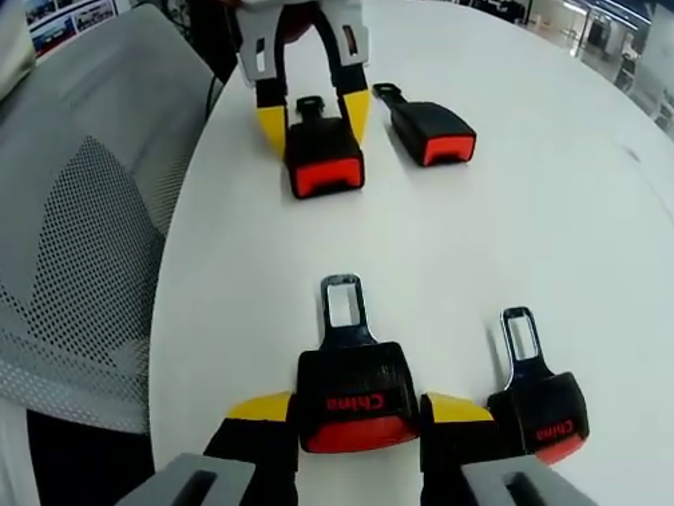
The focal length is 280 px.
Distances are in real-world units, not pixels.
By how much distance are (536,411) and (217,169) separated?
11.15 inches

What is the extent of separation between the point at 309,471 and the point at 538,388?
0.12 metres

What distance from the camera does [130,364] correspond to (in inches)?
5.58

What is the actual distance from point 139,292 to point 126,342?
0.138 feet

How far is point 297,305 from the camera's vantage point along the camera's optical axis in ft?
0.51

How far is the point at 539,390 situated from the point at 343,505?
109 mm

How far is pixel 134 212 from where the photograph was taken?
0.19 meters

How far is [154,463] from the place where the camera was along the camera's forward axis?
10.1cm

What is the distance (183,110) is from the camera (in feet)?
0.92

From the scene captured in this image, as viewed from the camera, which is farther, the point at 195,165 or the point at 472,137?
the point at 195,165

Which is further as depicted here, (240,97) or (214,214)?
(240,97)

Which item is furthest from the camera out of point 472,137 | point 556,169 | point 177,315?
point 556,169

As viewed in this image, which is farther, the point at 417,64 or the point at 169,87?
the point at 417,64

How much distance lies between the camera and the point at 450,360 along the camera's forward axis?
13.2cm

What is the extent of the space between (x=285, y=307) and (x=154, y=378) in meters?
0.09

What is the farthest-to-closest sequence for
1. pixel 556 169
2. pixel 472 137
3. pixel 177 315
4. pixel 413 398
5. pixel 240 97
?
pixel 240 97
pixel 556 169
pixel 472 137
pixel 177 315
pixel 413 398

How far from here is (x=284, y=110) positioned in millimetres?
192

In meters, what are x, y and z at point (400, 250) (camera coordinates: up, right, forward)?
(0.002, 0.039, 0.172)

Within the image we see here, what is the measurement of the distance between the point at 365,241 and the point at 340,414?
106 mm

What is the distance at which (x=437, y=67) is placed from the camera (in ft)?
1.14

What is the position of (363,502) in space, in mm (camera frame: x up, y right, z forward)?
(-116, 11, 94)

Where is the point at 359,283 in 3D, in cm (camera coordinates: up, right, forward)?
(-1.7, 1.2, 15.7)

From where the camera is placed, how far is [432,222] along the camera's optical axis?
0.18 m
